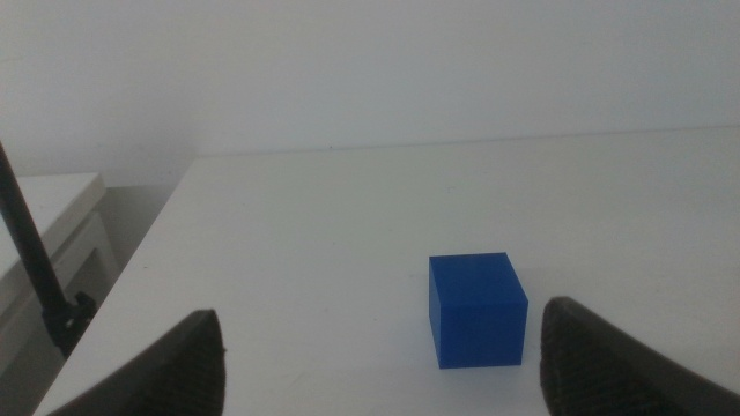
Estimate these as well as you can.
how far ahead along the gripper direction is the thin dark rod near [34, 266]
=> Still 26.3 cm.
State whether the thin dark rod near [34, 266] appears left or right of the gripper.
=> Confirmed: left.
